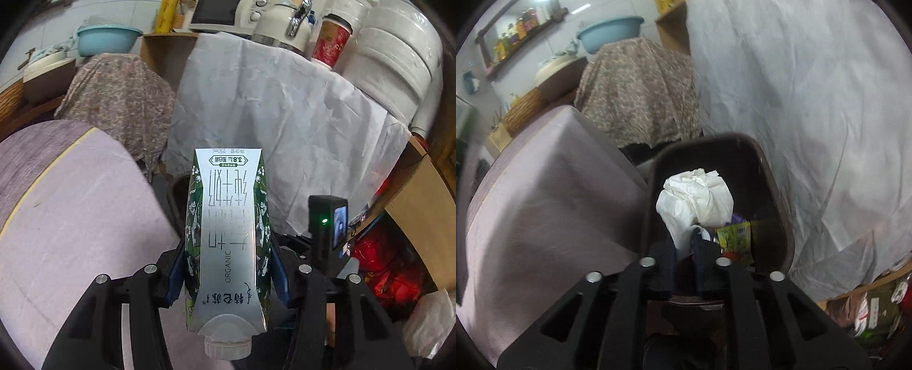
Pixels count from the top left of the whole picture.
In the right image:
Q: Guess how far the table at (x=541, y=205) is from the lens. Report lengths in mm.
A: 121 mm.
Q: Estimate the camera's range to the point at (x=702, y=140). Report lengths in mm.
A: 353 mm.
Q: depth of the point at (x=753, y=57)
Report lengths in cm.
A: 23.9 cm.
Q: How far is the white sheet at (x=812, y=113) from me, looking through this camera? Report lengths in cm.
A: 16.8 cm.
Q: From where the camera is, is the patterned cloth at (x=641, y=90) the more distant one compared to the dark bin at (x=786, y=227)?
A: Yep.
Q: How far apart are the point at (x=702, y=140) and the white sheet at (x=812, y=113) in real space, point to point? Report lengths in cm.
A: 22.5 cm.
